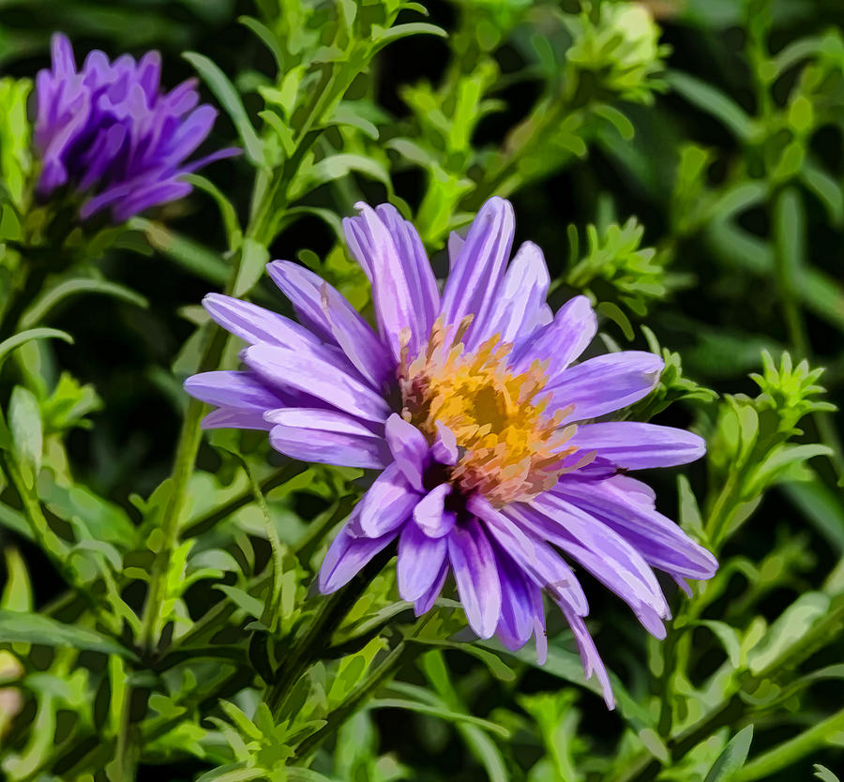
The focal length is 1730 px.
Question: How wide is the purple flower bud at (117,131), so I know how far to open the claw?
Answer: 1.5 cm.

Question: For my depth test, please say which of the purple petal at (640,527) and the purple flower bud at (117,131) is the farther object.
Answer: The purple flower bud.

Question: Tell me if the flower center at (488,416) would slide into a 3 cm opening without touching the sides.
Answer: Yes.

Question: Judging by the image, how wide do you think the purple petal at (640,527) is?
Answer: 0.3 cm.

